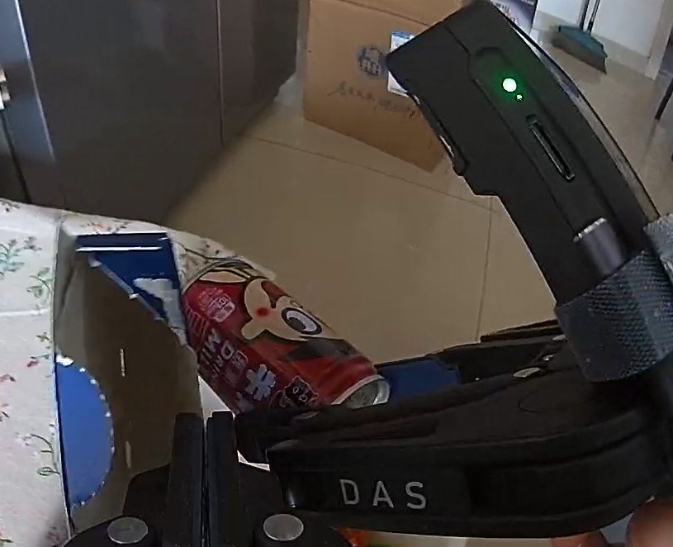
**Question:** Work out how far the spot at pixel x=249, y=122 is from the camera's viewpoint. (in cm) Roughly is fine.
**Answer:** 112 cm

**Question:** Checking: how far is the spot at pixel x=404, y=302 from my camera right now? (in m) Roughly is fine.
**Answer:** 0.79 m

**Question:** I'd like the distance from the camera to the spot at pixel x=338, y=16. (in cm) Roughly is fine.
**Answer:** 98 cm

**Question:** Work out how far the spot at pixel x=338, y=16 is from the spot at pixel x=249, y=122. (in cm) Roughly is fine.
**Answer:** 32 cm

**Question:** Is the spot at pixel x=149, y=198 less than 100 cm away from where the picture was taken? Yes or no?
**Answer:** Yes

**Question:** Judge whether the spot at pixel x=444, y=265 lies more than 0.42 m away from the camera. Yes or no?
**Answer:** Yes

